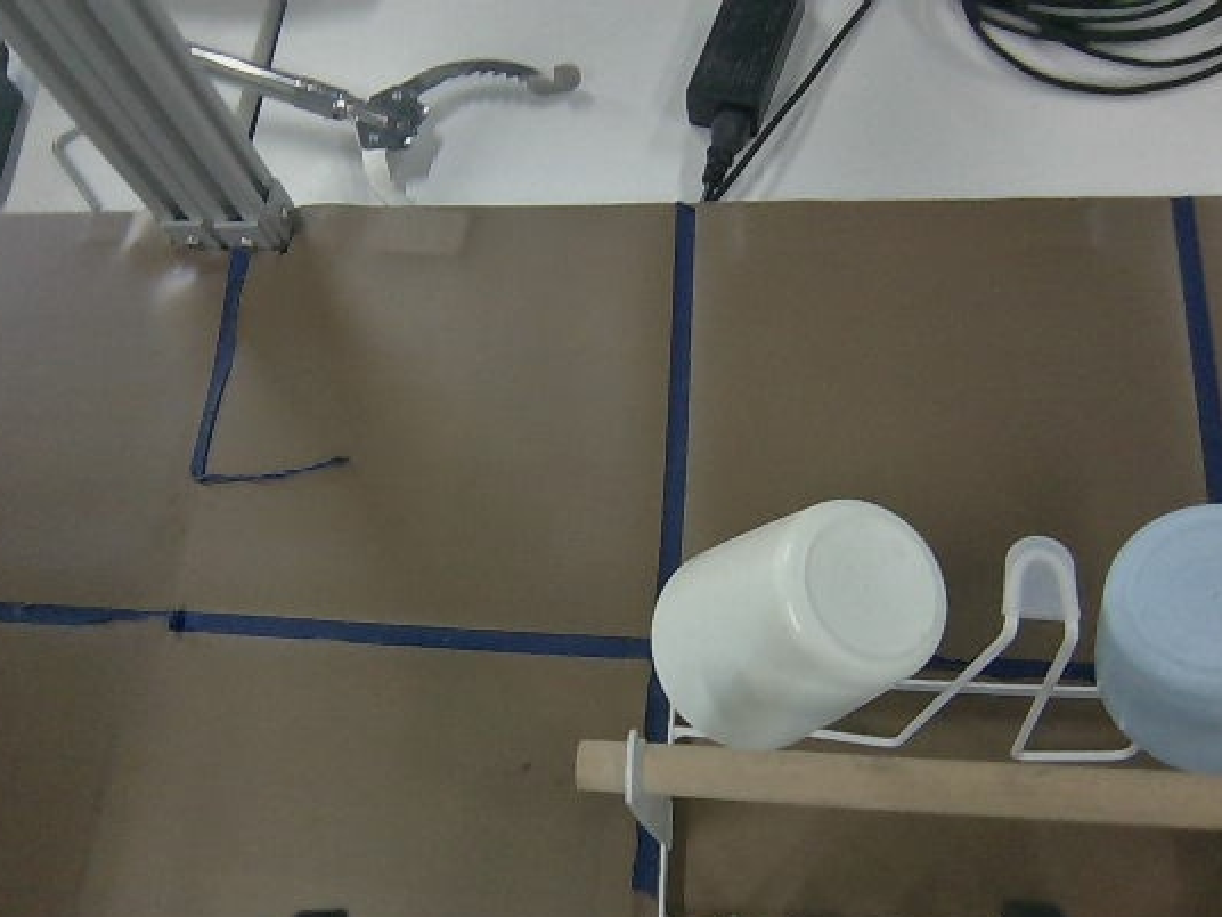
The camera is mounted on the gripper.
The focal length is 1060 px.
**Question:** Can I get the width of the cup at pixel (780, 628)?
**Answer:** From the image, the width of the cup at pixel (780, 628) is estimated at 2.4 inches.

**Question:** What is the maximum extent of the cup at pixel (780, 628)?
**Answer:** Measured along its longest side, the cup at pixel (780, 628) is about 3.9 inches.

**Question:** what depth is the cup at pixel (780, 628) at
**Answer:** The cup at pixel (780, 628) has a depth from the camera of 12.0 inches.

